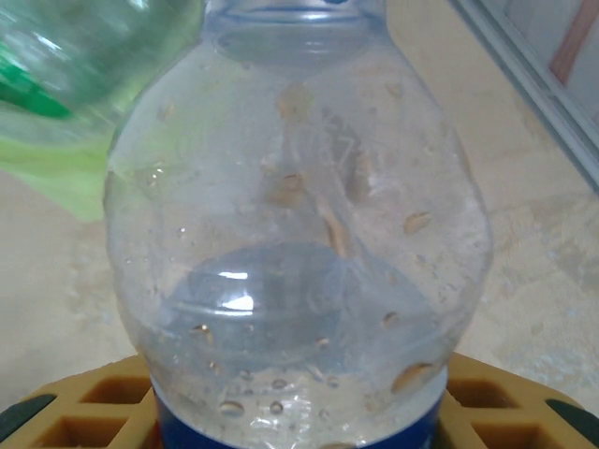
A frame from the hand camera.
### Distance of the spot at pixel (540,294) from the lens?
around 33.9 centimeters

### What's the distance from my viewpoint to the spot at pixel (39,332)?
around 50.1 centimeters

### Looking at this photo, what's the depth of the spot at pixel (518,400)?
around 6.2 centimeters

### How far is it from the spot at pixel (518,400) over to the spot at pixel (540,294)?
around 33.7 centimeters

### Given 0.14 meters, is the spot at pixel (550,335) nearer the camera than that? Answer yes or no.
no

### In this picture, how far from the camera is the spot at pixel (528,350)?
around 32.8 centimeters

